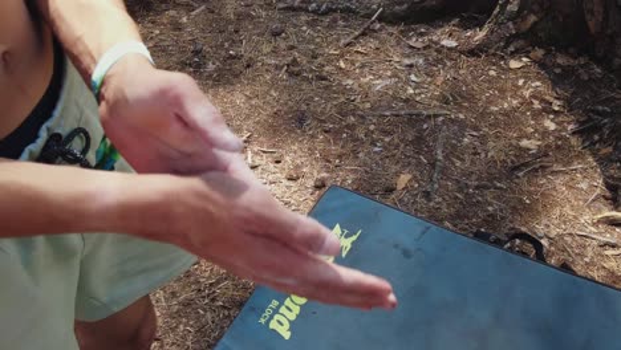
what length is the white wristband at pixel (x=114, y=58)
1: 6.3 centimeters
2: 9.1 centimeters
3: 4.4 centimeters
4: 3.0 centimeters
1
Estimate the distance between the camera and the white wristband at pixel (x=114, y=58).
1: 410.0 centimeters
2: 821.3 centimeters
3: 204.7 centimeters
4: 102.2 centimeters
4
